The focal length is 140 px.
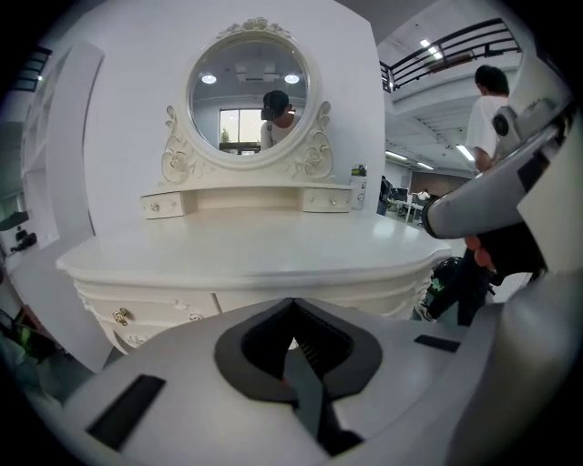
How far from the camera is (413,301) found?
19.2cm

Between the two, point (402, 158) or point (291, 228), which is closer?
point (291, 228)

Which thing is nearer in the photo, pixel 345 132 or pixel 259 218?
pixel 259 218

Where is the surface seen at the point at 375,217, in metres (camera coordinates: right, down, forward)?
(0.277, -0.049, 0.411)

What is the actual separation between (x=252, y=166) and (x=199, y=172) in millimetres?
201

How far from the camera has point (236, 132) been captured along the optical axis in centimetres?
42.1

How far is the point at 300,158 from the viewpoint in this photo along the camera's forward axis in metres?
0.464

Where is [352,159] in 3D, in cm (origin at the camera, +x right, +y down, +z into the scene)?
(25.5, -31.1, 51.5)

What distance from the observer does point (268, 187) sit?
490 mm

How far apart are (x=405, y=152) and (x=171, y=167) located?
6185mm

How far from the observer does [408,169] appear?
160.10 inches

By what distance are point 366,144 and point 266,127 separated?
0.437m

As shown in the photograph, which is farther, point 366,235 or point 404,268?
point 366,235

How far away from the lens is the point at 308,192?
40.8 centimetres

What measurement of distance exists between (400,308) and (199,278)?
322 mm

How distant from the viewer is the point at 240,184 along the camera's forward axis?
368 millimetres

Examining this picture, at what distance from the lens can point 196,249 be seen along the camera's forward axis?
0.616ft

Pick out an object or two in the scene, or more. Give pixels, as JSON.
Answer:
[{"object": "brass handle", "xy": [119, 316]}]
